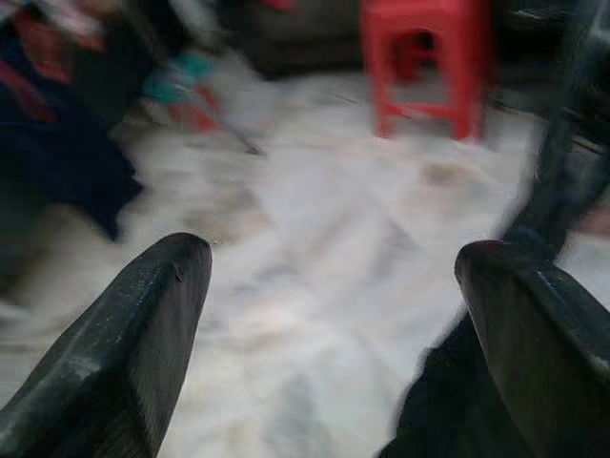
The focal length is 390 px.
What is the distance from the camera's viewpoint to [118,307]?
2.47 inches

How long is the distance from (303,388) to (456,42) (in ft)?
3.134

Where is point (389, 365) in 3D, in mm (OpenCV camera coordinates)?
(187, 323, 903)

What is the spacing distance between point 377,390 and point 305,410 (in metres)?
0.179

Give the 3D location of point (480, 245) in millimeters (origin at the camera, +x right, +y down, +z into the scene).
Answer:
(42, 4, 94)

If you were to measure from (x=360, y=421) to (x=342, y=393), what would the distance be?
7.1cm

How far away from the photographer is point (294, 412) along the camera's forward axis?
92.1 cm

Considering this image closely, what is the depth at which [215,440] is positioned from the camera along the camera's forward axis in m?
0.942

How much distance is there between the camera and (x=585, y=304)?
64 millimetres

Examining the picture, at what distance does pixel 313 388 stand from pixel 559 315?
0.947 meters

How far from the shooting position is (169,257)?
3.05 inches

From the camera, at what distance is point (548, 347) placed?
0.065 meters

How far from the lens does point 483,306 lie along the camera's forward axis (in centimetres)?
8.7

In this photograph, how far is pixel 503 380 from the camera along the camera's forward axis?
79 millimetres

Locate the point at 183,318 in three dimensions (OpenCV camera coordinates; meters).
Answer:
(-0.026, 0.019, 0.080)

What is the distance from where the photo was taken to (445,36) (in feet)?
3.282

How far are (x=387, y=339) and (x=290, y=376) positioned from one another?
0.848 ft
